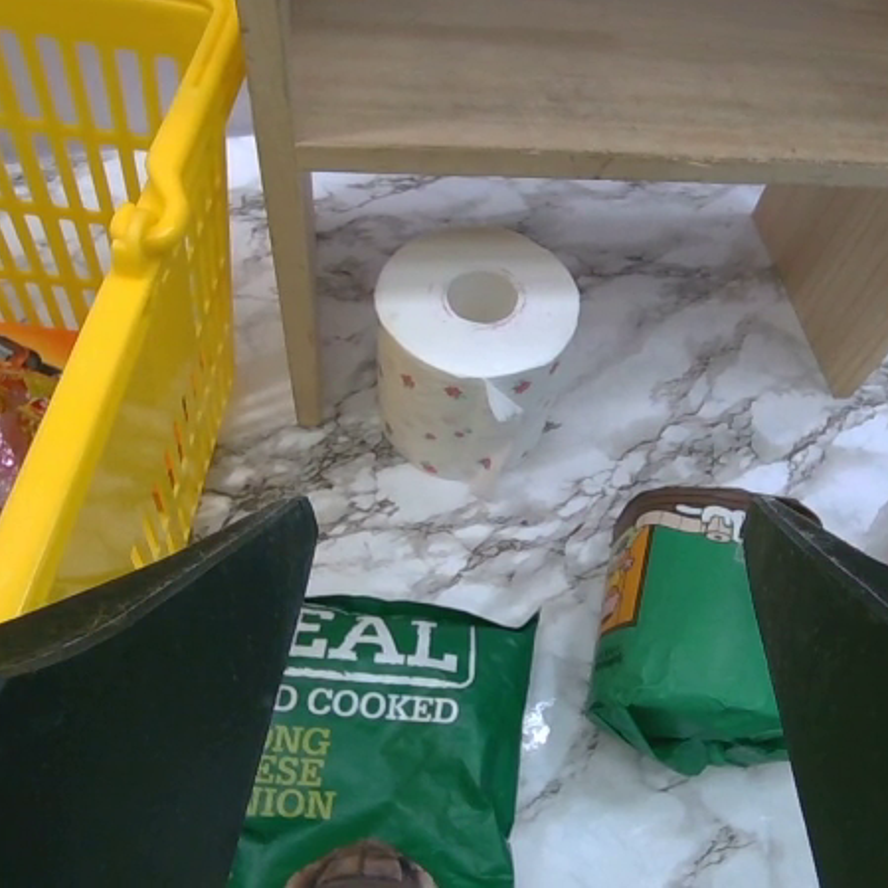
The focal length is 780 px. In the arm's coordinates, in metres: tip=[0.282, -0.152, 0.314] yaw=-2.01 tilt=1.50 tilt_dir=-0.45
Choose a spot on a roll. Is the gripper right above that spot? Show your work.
Roll: at (477, 305)
Spot straight below the gripper: (441, 784)
Offset right in the picture ≈ -0.005 m, ignoring height (the point only appears right of the landing spot because of the viewpoint)
Offset up in the picture ≈ 0.233 m
Picture right, in the arm's axes = (cos(yaw), sin(yaw)) = (cos(-2.01), sin(-2.01)) = (-0.425, -0.905)
Picture up, in the arm's axes = (-sin(yaw), cos(yaw)) = (0.905, -0.425)
Move = offset right × picture right + offset up × picture up = -0.005 × (-0.425, -0.905) + 0.233 × (0.905, -0.425) = (0.213, -0.095) m
Goal = tip + move = (0.282, -0.152) + (0.213, -0.095) = (0.495, -0.247) m
Length of the move = √(0.213² + (-0.095)²) = 0.233 m
Lined up (within 0.02 m)? 0.233 ≥ 0.02, so no
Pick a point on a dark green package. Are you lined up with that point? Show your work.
Dark green package: at (683, 691)
Spot straight below the gripper: (441, 784)
Offset right in the picture ≈ 0.100 m
Offset up in the picture ≈ 0.032 m
Picture right, in the arm's axes = (cos(yaw), sin(yaw)) = (cos(-2.01), sin(-2.01)) = (-0.425, -0.905)
Picture up, in the arm's axes = (-sin(yaw), cos(yaw)) = (0.905, -0.425)
Move = offset right × picture right + offset up × picture up = 0.100 × (-0.425, -0.905) + 0.032 × (0.905, -0.425) = (-0.014, -0.104) m
Goal = tip + move = (0.282, -0.152) + (-0.014, -0.104) = (0.268, -0.256) m
Length of the move = √((-0.014)² + (-0.104)²) = 0.105 m
Lined up (within 0.02 m)? 0.105 ≥ 0.02, so no
